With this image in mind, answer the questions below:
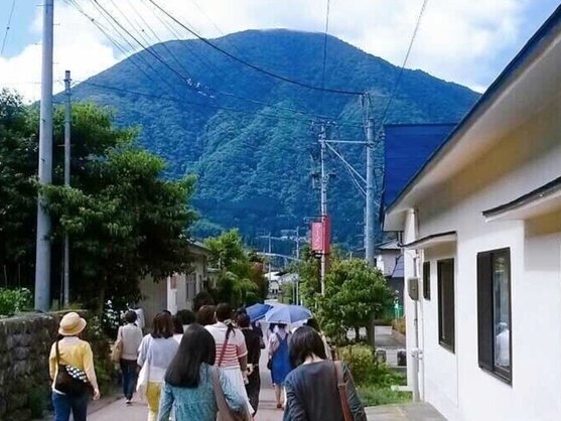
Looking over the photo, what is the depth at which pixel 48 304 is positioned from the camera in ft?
54.7

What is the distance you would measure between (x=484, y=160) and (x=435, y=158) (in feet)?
1.72

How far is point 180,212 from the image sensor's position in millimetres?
19782

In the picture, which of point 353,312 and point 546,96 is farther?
point 353,312

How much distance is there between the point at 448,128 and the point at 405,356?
6616 mm

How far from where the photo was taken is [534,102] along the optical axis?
21.6 feet

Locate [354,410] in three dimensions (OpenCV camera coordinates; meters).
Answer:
(0.44, 1.21, 5.64)

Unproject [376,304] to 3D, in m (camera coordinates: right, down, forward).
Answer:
(2.42, 2.38, 23.64)

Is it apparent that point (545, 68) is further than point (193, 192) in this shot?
No

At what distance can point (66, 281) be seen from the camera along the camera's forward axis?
693 inches

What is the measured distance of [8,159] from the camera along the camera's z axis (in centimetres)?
1806

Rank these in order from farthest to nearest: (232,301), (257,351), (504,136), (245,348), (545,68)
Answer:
1. (232,301)
2. (257,351)
3. (245,348)
4. (504,136)
5. (545,68)

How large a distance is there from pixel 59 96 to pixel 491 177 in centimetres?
1589

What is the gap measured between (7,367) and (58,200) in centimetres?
556

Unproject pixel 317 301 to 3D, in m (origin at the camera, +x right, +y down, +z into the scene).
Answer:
(0.99, 2.42, 24.84)

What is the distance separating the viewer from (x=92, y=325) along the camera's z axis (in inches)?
693

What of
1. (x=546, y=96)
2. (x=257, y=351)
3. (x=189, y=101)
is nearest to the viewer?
(x=546, y=96)

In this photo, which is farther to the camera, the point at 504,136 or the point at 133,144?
the point at 133,144

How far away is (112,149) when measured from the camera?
19.6m

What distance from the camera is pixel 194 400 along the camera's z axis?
6781 millimetres

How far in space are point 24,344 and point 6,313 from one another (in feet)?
5.66

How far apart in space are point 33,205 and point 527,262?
1253 cm

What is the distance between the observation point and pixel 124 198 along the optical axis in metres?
18.4
